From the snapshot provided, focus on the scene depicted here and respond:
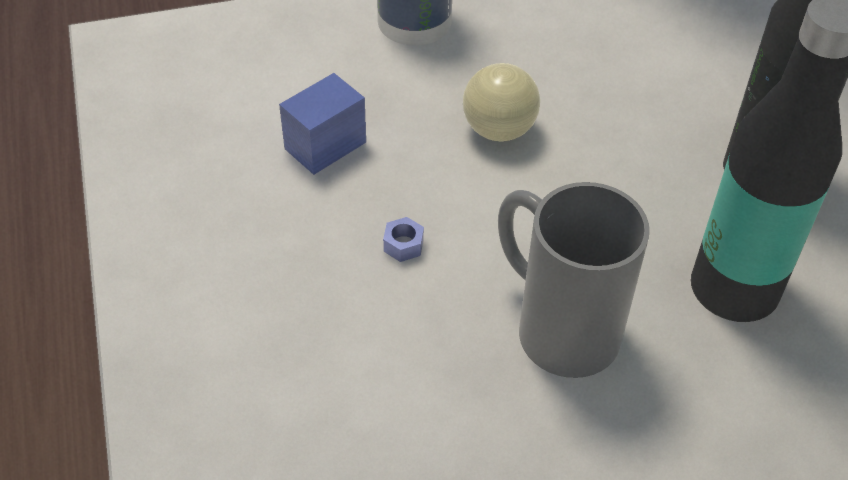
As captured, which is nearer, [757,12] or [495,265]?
[495,265]

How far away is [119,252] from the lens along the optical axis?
0.768m

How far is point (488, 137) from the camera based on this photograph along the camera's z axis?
2.694ft

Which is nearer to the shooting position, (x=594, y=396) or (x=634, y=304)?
(x=594, y=396)

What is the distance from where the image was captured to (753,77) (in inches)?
29.67

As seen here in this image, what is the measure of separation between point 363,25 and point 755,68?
1.071 ft

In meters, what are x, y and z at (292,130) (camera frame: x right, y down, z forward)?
(-0.094, -0.078, 0.803)

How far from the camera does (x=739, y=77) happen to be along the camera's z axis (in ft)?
2.913

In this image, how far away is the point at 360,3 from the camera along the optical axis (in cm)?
94.0

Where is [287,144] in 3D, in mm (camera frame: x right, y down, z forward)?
(-100, -70, 823)

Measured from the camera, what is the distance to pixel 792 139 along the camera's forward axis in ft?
2.034

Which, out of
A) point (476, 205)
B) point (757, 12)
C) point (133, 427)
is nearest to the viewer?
point (133, 427)

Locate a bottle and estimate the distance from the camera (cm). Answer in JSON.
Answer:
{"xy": [776, 175], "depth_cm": 63.3}

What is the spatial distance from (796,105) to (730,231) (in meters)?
0.102

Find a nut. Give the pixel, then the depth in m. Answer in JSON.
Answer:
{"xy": [407, 231], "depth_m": 0.775}

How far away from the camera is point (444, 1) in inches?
34.91

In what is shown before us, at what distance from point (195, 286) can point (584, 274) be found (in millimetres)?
271

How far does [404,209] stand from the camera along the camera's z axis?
2.611 ft

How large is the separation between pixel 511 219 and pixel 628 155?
0.164 m
